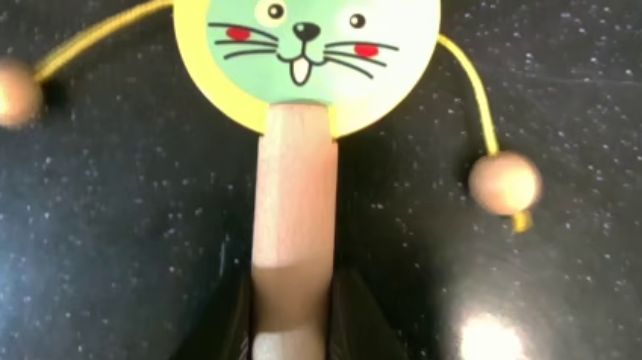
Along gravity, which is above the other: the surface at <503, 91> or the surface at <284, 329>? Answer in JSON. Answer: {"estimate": "surface at <284, 329>"}
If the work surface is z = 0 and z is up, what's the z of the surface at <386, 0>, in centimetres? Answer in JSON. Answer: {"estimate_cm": 1.8}
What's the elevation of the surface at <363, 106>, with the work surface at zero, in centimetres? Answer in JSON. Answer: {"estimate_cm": 1.6}
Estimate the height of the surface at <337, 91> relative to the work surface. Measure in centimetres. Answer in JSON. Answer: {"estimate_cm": 1.7}
